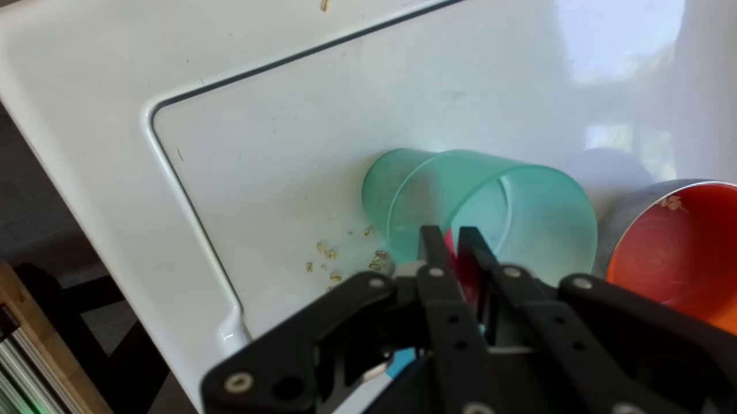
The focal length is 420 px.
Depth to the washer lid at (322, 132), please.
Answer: Roughly 31.2cm.
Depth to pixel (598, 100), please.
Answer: Roughly 32.0cm.
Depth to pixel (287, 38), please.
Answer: Roughly 29.0cm.
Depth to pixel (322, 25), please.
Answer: Roughly 28.9cm.
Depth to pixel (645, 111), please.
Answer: Roughly 32.6cm.
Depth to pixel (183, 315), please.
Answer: Roughly 35.7cm.
